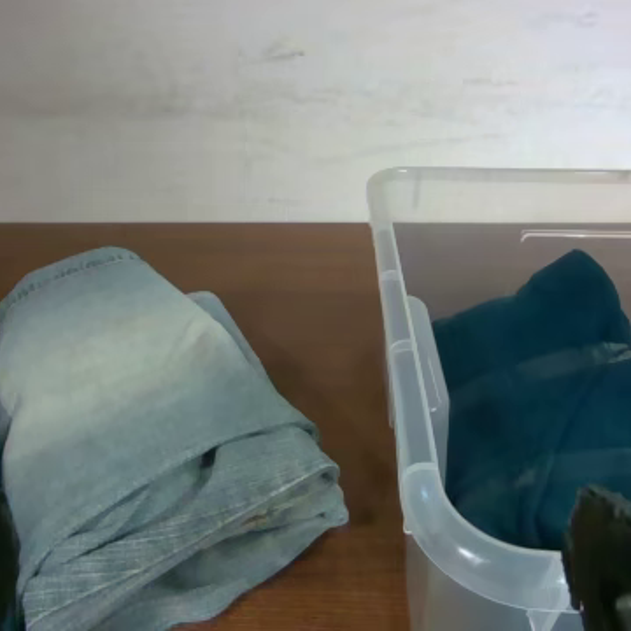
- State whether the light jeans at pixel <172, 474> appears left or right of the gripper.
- Left
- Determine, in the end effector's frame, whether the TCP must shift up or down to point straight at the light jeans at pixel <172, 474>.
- Down
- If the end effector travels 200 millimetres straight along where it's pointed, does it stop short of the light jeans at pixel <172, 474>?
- Nope
